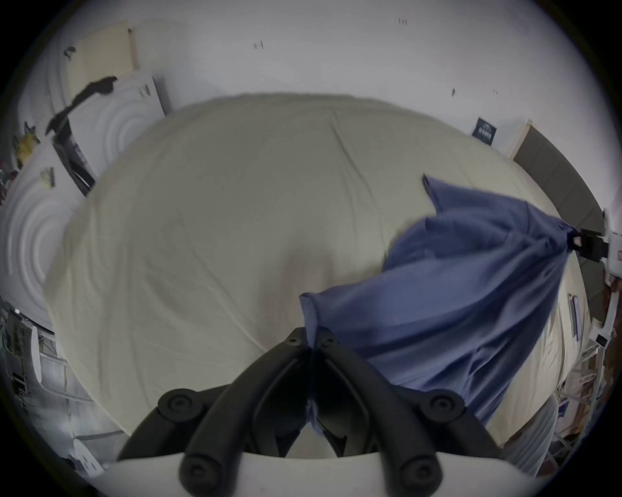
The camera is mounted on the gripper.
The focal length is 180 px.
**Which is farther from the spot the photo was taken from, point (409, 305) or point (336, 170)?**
Point (336, 170)

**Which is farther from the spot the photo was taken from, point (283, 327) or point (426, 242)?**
Point (426, 242)

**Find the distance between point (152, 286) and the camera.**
0.190m

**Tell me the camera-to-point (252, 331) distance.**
0.172m

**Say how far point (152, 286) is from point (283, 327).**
0.193m

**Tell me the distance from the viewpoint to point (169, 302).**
0.181m

